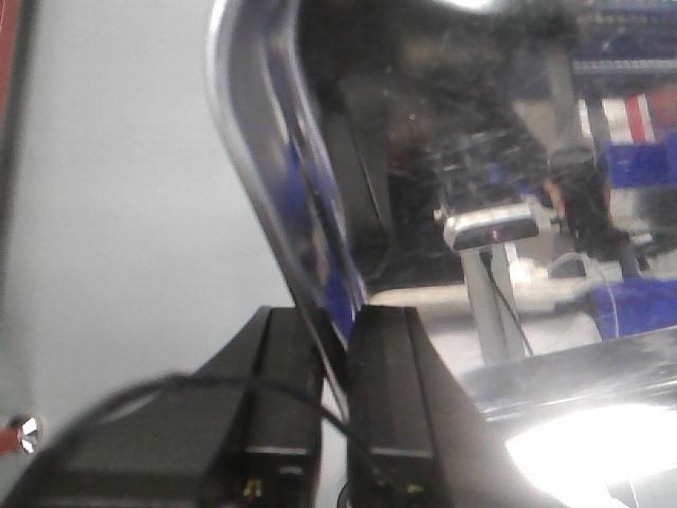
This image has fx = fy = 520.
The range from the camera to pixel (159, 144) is 1.098 metres.
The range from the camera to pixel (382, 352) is 0.095 metres.
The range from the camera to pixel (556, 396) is 0.238 metres.
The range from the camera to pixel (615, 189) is 0.224 metres.
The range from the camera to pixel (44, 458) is 0.061 metres.
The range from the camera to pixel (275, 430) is 0.078 metres.
